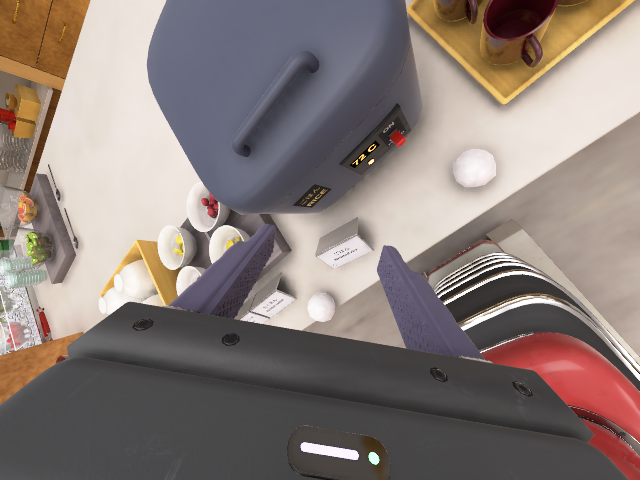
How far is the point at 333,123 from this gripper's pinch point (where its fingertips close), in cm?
15.2

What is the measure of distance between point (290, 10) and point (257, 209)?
22.4 cm

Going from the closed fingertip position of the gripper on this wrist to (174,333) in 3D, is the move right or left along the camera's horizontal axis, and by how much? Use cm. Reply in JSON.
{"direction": "left", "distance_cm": 4.5}

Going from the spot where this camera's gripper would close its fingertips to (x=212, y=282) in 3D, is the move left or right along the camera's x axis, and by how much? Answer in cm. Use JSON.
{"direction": "left", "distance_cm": 5.4}

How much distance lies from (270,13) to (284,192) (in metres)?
0.195

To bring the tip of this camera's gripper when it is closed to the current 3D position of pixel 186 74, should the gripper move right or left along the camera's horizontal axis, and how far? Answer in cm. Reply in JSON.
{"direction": "left", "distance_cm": 19.1}

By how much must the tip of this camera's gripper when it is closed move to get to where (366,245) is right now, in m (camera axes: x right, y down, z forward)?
(0.084, 0.004, 0.274)

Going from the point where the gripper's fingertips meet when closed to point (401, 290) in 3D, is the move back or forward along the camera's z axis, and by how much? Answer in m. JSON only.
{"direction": "back", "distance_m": 0.061}

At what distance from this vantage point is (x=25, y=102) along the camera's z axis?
2187 millimetres

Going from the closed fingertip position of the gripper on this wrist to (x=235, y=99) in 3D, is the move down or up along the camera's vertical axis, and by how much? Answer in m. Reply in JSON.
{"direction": "up", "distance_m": 0.179}

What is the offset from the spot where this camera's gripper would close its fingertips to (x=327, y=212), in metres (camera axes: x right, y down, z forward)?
(0.010, -0.067, 0.333)

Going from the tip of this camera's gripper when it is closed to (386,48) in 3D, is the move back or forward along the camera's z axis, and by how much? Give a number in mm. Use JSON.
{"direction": "forward", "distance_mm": 31}

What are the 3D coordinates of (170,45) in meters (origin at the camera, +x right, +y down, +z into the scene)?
(-0.215, -0.279, 0.358)

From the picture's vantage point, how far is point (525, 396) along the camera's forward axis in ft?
0.222

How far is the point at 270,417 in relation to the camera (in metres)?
0.050

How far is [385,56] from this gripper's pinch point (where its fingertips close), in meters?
0.199

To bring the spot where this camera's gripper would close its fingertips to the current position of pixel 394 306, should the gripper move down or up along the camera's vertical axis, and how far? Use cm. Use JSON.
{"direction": "down", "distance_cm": 3.4}

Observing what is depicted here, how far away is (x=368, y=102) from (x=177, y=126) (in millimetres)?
285

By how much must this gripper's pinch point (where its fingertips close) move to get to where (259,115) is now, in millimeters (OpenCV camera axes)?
(-70, -139, 55)

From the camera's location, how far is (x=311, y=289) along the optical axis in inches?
22.54
